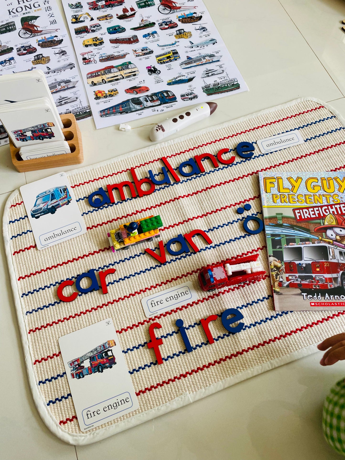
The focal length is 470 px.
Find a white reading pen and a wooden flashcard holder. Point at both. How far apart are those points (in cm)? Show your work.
White reading pen: at (181, 121), depth ≈ 85.6 cm
Wooden flashcard holder: at (55, 159), depth ≈ 82.6 cm
Offset in the image plane ≈ 23.3 cm
Depth offset = 85.6 − 82.6 = 3.0 cm
Distance = √(offset in the image plane² + depth offset²) = √(23.3² + 3.0²) = 23.5 cm
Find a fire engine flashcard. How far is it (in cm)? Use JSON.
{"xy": [97, 374], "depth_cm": 69.6}
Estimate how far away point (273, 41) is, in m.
0.966
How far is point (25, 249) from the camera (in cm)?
78.1
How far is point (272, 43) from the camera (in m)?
0.963
